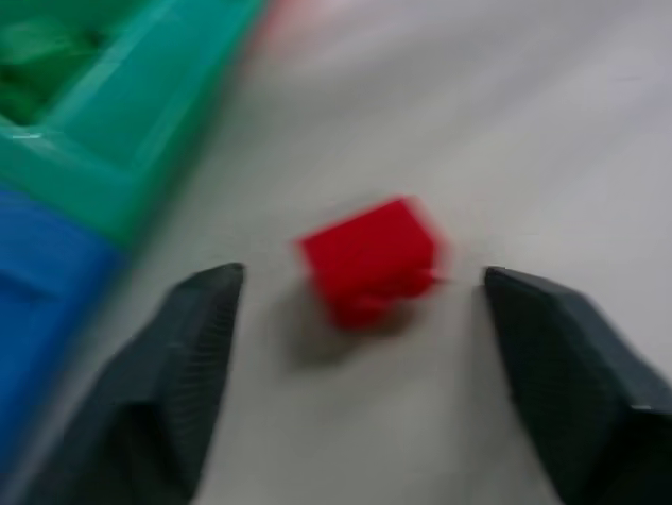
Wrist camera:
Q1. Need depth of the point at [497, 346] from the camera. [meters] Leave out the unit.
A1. 0.10

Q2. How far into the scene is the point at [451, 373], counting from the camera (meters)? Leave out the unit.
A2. 0.10

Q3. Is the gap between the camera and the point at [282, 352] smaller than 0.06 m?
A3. no

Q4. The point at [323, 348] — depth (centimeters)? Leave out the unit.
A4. 11

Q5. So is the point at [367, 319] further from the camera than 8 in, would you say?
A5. no

